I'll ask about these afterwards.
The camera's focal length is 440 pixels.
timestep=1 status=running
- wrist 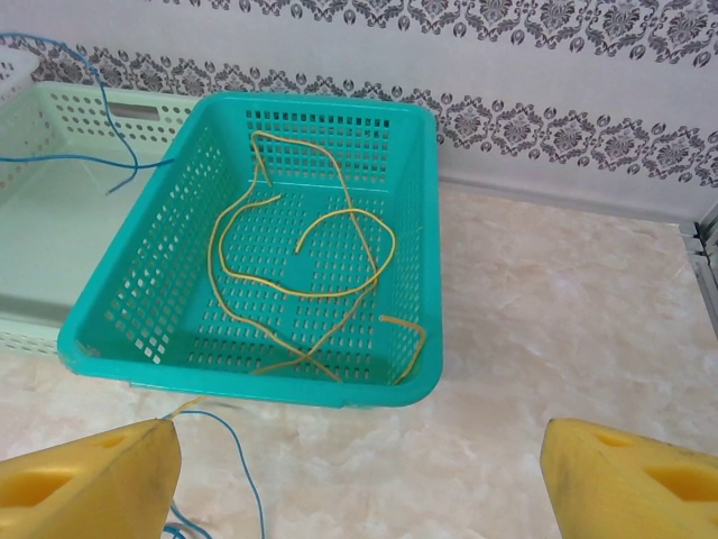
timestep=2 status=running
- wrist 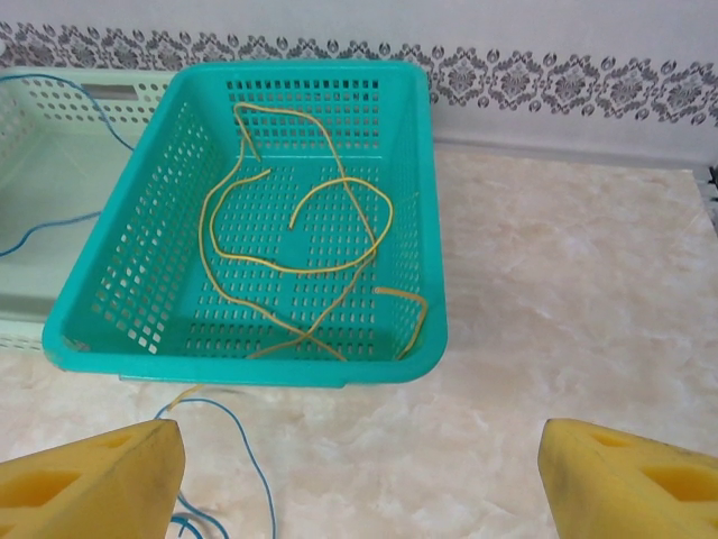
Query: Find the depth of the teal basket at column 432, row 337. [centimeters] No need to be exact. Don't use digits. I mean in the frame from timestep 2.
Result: Twenty-seven centimetres
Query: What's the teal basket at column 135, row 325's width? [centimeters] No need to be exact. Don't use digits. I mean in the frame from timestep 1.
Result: Twenty-six centimetres
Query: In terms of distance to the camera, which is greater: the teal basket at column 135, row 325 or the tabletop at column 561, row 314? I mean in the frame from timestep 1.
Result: The tabletop
